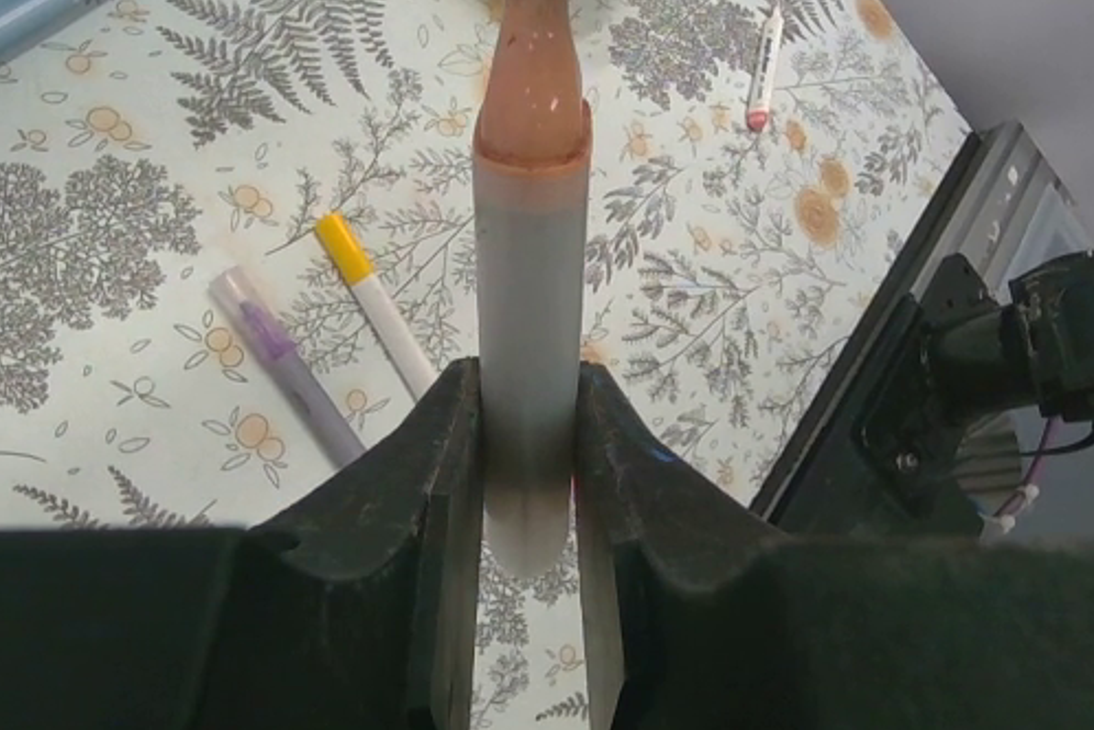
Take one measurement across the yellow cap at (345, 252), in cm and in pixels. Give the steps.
Physical size ≈ 3.1 cm
Edge pixels: (324, 216), (362, 280)
Size in the image = √((362 − 324)² + (280 − 216)²) = 74 px
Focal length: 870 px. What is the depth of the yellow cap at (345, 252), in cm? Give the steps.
Distance = focal length × physical size ÷ size in the image = 870 × 3.1 ÷ 74 = 36.4 cm
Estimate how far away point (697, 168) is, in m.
0.499
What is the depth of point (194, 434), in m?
0.311
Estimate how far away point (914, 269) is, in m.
0.584
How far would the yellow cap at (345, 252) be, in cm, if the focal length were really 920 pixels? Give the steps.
Distance = focal length × physical size ÷ size in the image = 920 × 3.1 ÷ 74 = 38.5 cm
